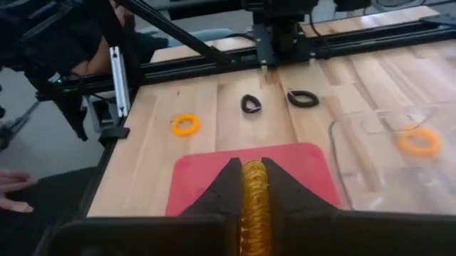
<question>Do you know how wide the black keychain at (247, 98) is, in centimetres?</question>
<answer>Probably around 3.7 cm.</answer>
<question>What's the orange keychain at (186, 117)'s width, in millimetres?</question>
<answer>My estimate is 53 mm.</answer>
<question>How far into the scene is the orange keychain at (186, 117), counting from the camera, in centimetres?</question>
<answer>Roughly 45.8 cm.</answer>
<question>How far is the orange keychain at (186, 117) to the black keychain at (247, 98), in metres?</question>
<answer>It's about 0.128 m.</answer>
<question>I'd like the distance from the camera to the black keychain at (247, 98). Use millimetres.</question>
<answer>Approximately 463 mm.</answer>
